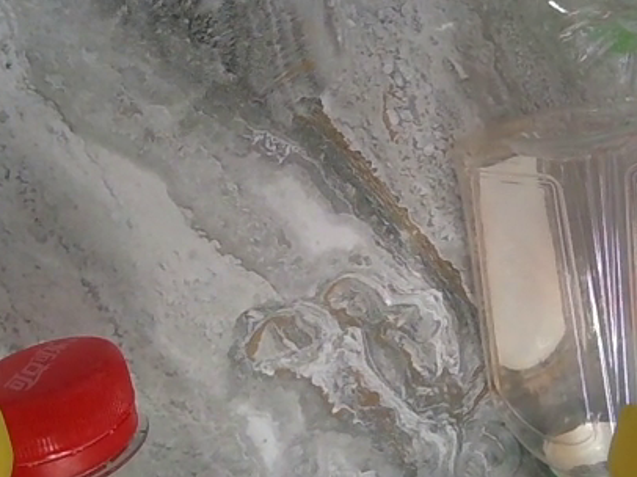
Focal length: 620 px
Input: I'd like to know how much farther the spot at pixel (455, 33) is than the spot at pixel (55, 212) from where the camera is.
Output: Approx. 1.9 inches
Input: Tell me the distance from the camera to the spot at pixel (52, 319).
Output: Approx. 5.8 inches
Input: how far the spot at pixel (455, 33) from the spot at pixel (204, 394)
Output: Approx. 5.2 inches
